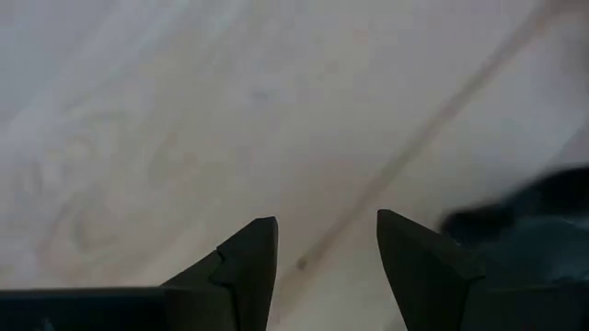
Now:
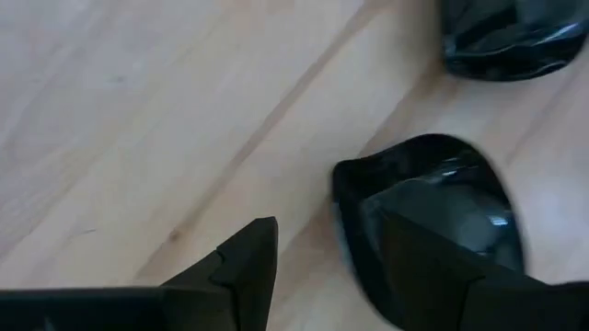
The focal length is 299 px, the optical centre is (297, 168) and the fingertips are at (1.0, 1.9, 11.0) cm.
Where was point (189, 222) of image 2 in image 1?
[316, 254]
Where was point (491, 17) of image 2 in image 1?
out of view
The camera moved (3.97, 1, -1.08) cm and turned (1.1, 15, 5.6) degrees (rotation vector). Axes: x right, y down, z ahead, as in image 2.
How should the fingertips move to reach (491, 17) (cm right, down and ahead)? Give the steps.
Match in image 1: out of view, so can't triangulate
Depth ≈ 13.5 cm
Right of the camera ≈ 8.9 cm
Down from the camera ≈ -6.9 cm
Offset = (right, down, depth) − fingertips = (8.9, -6.9, 13.5) − (1.0, 1.9, 11.0) = (7.9, -8.8, 2.5) cm
Would the fingertips close on that exact spot? no
